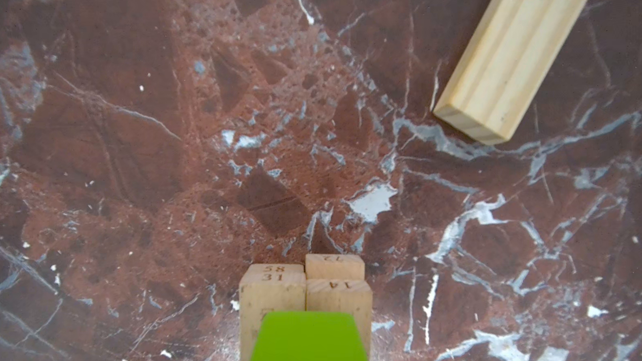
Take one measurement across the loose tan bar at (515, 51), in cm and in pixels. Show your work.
Actual span ≈ 3.2 cm
Edge pixels: (476, 28), (547, 71)
Span in the image = √((547 − 476)² + (71 − 28)²) = 83 px
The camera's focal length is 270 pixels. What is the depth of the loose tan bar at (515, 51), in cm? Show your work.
Depth = focal length × actual span / span in the image = 270 × 3.2 / 83 = 10.4 cm
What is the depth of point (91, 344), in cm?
13.4
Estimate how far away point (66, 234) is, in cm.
12.9
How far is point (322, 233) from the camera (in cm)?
12.9
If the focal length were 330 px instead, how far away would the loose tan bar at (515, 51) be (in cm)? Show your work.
Depth = focal length × actual span / span in the image = 330 × 3.2 / 83 = 12.7 cm
